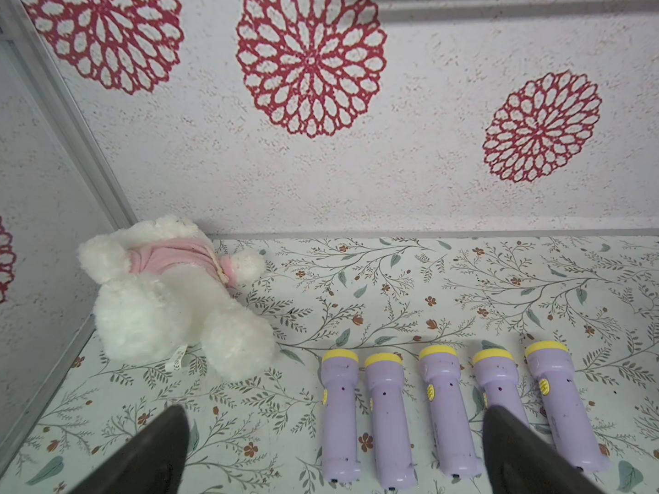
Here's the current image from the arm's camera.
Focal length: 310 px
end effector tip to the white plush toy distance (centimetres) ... 24.1
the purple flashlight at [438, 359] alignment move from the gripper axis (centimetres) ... 11.5 to the right; 18.3 down
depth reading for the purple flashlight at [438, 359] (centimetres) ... 35.8
